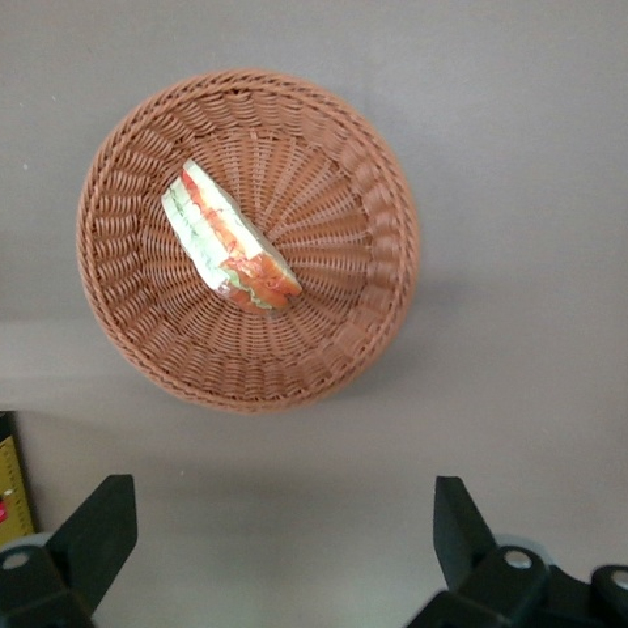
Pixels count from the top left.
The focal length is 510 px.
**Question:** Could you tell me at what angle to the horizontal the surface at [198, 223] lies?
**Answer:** 48°

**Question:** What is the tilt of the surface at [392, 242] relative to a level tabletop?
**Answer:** 57°

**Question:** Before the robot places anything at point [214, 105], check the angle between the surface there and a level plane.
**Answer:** 58°

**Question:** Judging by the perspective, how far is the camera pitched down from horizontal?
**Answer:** 76°

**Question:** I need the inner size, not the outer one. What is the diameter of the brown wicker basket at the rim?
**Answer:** 27.3 cm

